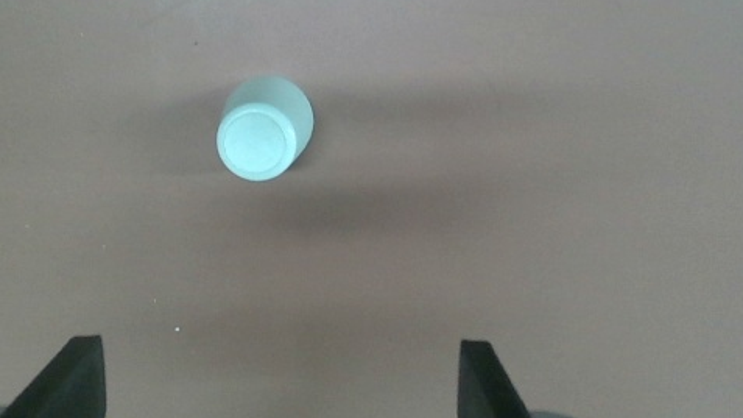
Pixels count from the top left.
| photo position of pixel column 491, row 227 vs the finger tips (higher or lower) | Higher. |
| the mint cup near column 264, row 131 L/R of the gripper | Left. |
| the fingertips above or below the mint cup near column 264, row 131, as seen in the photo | Below. |
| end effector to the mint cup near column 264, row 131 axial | 26 cm. |
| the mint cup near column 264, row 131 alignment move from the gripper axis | 3 cm left, then 3 cm up. |
